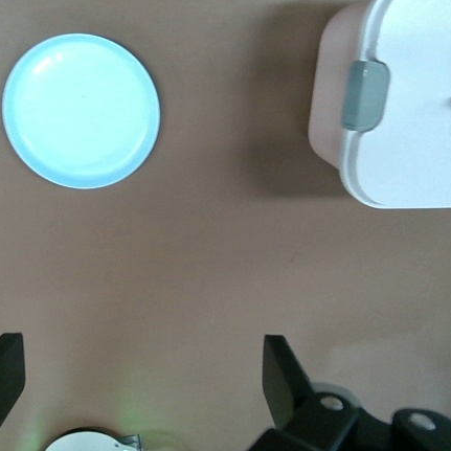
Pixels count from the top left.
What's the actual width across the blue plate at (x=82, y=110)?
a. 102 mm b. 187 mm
b

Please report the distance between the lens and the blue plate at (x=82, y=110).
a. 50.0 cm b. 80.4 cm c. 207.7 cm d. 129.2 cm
a

